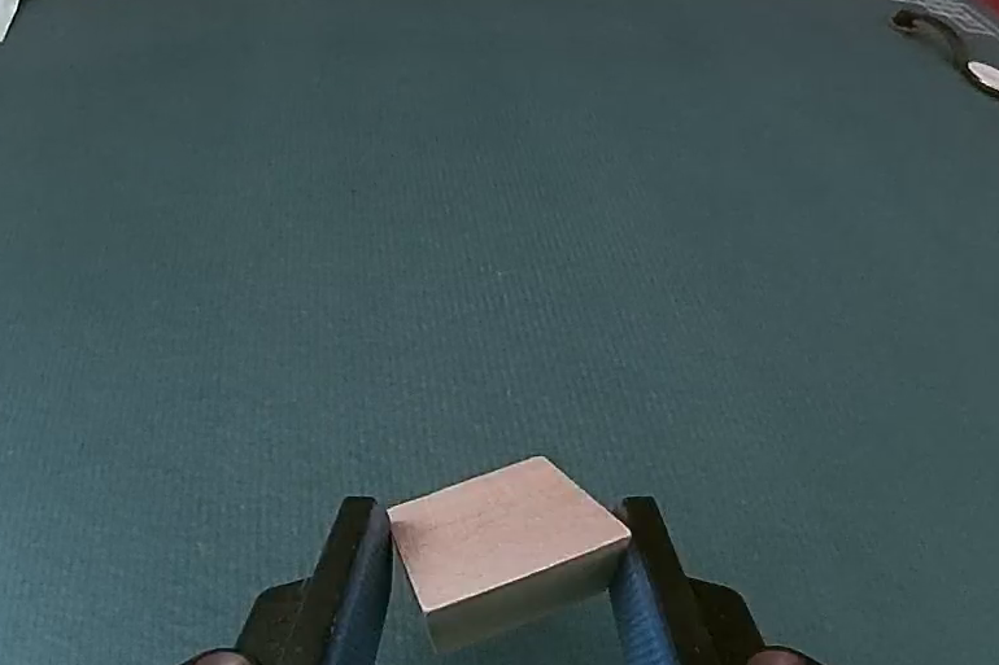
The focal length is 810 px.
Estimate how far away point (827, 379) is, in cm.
20.8
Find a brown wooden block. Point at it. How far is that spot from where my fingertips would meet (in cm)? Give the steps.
Where the fingertips would meet: at (505, 522), depth ≈ 13.1 cm
Brown wooden block: at (498, 548), depth ≈ 10.6 cm
Ahead = object depth - fingertip depth = 10.6 - 13.1 = -2.5 cm
Right of the fingertips ≈ -0.1 cm
Down from the fingertips ≈ -0.3 cm
Straight-line distance = sqrt(ahead^2 + right^2 + down^2) = sqrt((-2.5)^2 + (-0.1)^2 + (-0.3)^2) = 2.5 cm
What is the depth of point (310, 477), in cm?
17.2
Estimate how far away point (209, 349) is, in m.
0.195
